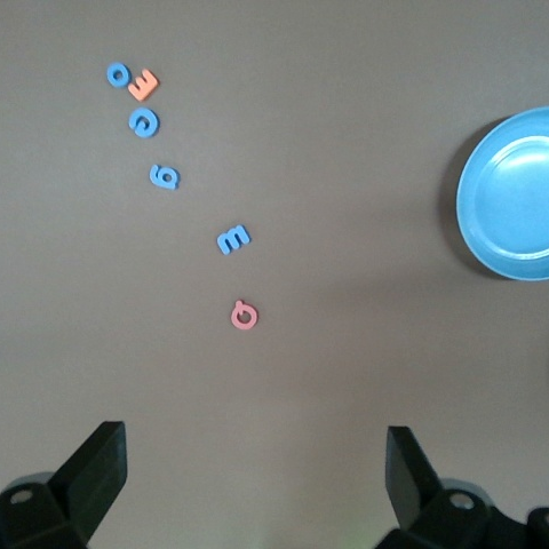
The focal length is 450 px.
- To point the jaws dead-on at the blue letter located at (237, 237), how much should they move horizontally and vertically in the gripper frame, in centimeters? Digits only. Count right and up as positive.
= (-5, 8)
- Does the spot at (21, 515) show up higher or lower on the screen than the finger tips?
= lower
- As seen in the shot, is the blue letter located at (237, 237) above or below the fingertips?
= above
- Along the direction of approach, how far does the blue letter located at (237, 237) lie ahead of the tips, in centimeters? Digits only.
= 39
